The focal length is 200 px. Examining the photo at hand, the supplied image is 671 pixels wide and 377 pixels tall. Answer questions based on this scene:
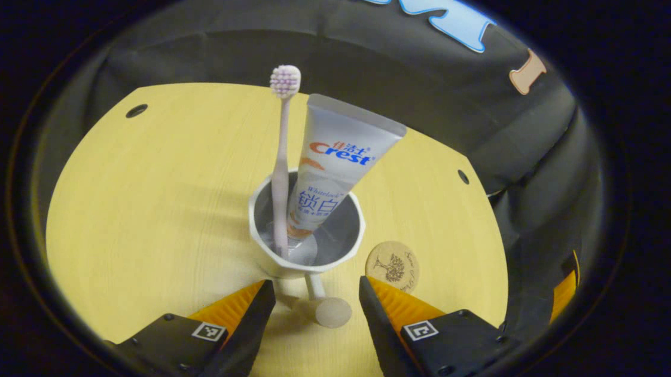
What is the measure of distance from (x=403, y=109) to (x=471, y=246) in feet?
1.40

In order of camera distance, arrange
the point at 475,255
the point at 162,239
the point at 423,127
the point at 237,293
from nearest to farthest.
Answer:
the point at 237,293, the point at 162,239, the point at 475,255, the point at 423,127

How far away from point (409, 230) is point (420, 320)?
24.3 centimetres

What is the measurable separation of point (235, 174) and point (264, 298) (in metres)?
0.19

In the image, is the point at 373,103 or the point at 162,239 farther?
the point at 373,103

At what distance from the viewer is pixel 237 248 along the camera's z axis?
187 millimetres

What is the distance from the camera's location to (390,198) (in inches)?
12.86

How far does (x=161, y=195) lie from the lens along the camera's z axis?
0.575 ft

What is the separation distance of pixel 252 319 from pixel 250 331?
13 millimetres

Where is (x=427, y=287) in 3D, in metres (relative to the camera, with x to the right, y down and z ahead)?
(0.160, 0.182, 0.253)

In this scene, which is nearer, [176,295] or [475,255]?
[176,295]

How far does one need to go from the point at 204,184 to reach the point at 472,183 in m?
0.71

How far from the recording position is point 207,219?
0.19 meters

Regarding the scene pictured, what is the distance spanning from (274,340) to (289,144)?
1.055ft

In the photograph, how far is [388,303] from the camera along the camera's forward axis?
9.8 centimetres

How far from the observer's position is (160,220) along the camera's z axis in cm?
15.9

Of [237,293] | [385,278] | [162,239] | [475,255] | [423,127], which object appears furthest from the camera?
[423,127]

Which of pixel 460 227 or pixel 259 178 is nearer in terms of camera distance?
pixel 259 178

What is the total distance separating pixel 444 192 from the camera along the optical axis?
0.41 metres

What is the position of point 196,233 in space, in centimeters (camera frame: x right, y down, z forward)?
(-16.2, 5.8, 17.4)

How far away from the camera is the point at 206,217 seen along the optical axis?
191 mm

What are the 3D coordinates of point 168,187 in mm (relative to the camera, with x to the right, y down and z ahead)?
(-223, -7, 186)

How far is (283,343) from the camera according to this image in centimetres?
14.0
